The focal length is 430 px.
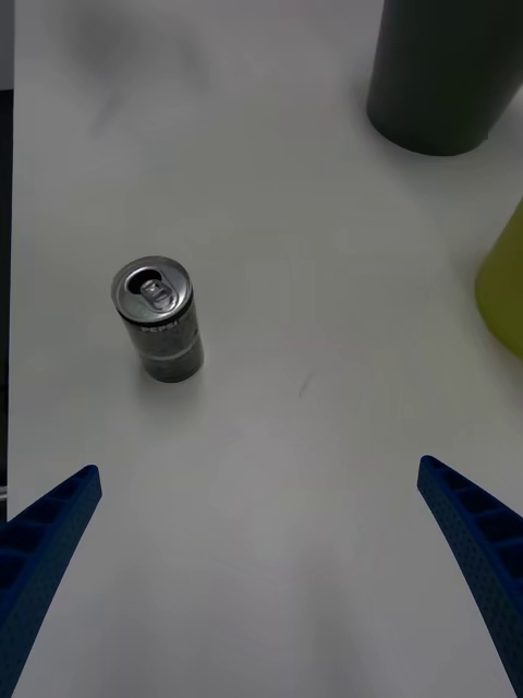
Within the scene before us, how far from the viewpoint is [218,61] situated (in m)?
0.57

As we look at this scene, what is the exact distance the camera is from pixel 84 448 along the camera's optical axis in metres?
0.32

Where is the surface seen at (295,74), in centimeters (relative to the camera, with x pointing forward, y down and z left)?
(56.5, -37.0, -5.2)

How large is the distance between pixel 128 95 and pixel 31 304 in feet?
1.05

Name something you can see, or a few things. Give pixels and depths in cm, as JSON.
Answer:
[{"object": "gray bin", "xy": [445, 76], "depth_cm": 42.4}, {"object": "green bin", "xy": [506, 286], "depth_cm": 36.3}]

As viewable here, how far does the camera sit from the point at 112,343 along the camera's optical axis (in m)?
0.37

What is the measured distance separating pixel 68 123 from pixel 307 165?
0.28 metres

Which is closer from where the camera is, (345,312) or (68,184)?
(345,312)

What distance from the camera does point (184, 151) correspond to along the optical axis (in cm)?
48.8

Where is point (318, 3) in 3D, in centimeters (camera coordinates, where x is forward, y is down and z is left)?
(64.9, -53.5, -9.5)

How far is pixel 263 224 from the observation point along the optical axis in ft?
1.45

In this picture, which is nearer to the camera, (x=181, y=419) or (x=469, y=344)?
(x=181, y=419)

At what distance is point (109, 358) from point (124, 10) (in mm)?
570

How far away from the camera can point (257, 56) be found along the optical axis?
58.1 cm

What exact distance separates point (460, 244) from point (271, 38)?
416mm

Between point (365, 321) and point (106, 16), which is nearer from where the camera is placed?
point (365, 321)

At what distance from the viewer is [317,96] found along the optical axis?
54.4cm

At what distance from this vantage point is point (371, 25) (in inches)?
24.69
